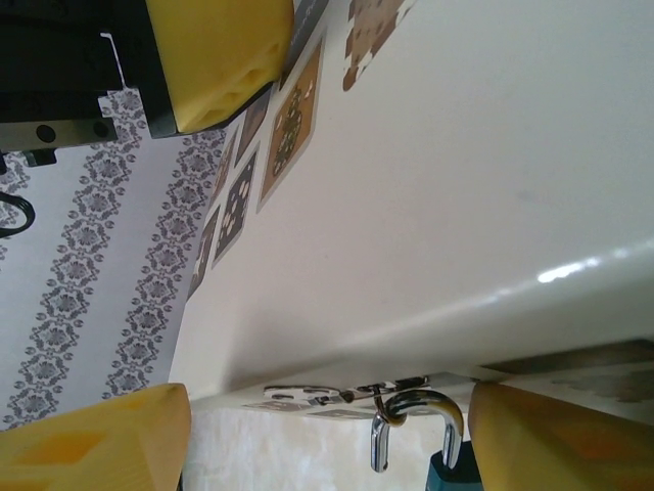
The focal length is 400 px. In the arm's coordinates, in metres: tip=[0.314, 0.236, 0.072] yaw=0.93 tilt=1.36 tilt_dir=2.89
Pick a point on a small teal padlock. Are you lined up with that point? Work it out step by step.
Small teal padlock: at (453, 465)
Where the gripper would land if lowered vertically: (329, 401)
Error right in the image ≈ 0.003 m
Error up in the image ≈ -0.011 m
Image right, in the arm's axes = (cos(yaw), sin(yaw)) = (cos(0.93), sin(0.93)) = (0.598, 0.802)
Image up, in the arm's axes = (-sin(yaw), cos(yaw)) = (-0.802, 0.598)
Move = error right × image right + error up × image up = 0.003 × (0.598, 0.802) + (-0.011) × (-0.802, 0.598) = (0.011, -0.004) m
Target = tip + move = (0.314, 0.236) + (0.011, -0.004) = (0.325, 0.232) m
Length of the move = √(0.011² + (-0.004)²) = 0.012 m
Lined up (within 0.02 m)? 0.012 < 0.02, so yes
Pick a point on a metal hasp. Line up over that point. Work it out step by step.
Metal hasp: at (391, 411)
Where the gripper would land if lowered vertically: (329, 401)
Error right in the image ≈ 0.010 m
Error up in the image ≈ -0.004 m
Image right, in the arm's axes = (cos(yaw), sin(yaw)) = (cos(0.93), sin(0.93)) = (0.598, 0.802)
Image up, in the arm's axes = (-sin(yaw), cos(yaw)) = (-0.802, 0.598)
Move = error right × image right + error up × image up = 0.010 × (0.598, 0.802) + (-0.004) × (-0.802, 0.598) = (0.009, 0.006) m
Target = tip + move = (0.314, 0.236) + (0.009, 0.006) = (0.323, 0.242) m
Length of the move = √(0.009² + 0.006²) = 0.011 m
Lined up before the move (within 0.02 m)? 0.011 < 0.02, so yes
